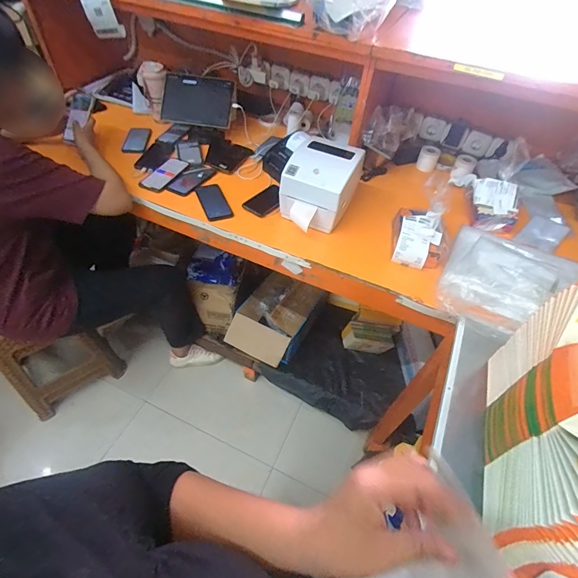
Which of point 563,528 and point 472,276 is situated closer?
point 563,528

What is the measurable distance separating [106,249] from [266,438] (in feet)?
3.066

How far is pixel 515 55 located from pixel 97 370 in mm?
1848

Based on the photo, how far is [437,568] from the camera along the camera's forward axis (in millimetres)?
372

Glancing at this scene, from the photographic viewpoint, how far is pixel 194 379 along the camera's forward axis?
4.951 ft

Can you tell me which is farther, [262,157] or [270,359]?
[270,359]

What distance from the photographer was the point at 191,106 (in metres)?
1.247

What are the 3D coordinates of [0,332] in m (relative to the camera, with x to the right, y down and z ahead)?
(-0.788, 0.118, 0.950)

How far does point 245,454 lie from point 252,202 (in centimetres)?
96.5

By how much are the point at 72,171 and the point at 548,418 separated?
1.079 m

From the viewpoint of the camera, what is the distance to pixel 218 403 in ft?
4.847

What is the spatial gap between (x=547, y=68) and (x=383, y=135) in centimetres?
59.0

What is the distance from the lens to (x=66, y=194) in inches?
35.03

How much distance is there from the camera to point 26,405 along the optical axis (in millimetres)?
1351

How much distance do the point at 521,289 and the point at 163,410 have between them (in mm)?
1329

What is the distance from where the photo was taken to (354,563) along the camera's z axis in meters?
0.274

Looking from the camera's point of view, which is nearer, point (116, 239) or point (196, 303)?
point (116, 239)

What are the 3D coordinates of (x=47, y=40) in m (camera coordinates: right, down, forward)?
(-0.870, -0.895, 1.252)

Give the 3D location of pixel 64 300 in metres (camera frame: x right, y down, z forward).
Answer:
(-0.647, 0.033, 1.003)

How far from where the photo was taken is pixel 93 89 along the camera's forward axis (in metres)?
1.355

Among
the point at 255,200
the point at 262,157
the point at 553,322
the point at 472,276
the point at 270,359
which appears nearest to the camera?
the point at 553,322

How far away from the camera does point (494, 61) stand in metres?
1.127

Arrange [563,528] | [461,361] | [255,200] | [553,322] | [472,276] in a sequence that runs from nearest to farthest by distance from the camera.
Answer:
[563,528] → [553,322] → [461,361] → [472,276] → [255,200]
